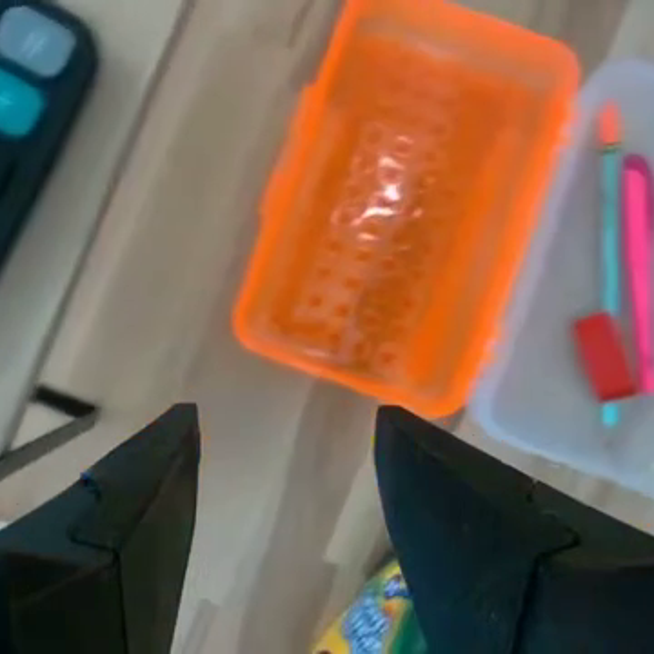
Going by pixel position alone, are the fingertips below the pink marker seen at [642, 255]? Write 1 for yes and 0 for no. 1
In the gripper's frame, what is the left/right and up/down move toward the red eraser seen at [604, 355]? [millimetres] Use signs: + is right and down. (195, 71)
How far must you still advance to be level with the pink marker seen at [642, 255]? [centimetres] 23.5
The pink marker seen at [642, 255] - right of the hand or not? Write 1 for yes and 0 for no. 1
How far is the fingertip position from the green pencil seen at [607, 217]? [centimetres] 32.4
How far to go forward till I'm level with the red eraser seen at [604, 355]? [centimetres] 21.4
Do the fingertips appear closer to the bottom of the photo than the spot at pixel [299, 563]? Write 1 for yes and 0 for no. 0
